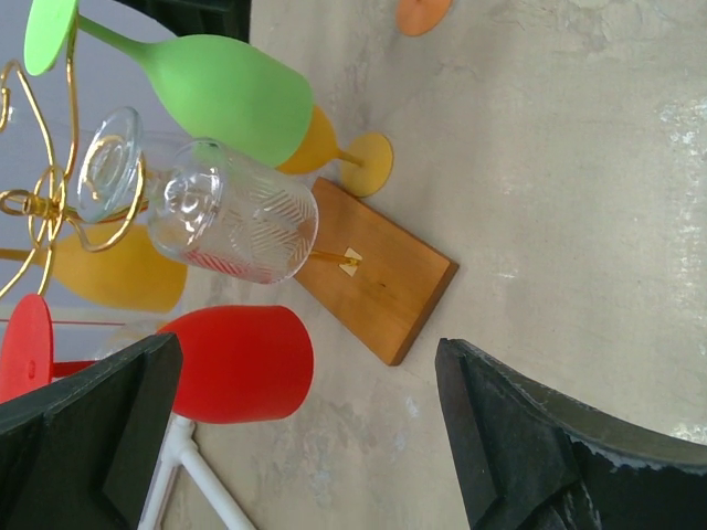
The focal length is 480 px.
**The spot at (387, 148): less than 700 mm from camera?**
yes

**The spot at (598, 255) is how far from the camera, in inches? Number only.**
14.9

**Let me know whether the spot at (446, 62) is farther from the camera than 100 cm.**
no

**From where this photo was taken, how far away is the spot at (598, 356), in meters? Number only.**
0.369

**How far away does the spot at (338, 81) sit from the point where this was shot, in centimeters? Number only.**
59.8

